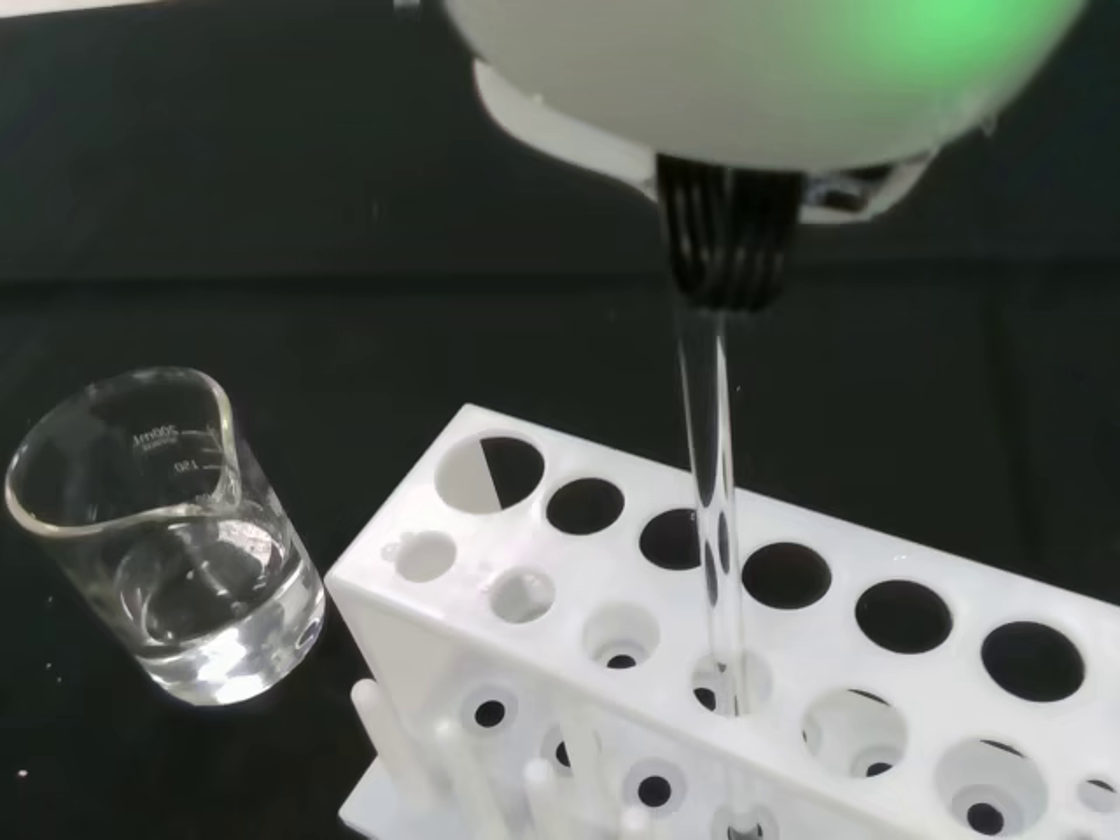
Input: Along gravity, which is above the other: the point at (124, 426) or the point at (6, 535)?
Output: the point at (124, 426)
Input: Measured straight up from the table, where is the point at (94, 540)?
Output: 0.092 m
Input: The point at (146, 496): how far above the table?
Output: 0.052 m
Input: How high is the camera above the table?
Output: 0.310 m
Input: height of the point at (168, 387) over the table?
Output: 0.091 m
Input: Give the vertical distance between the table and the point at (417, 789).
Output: 0.023 m
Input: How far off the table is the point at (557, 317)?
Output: 0.000 m
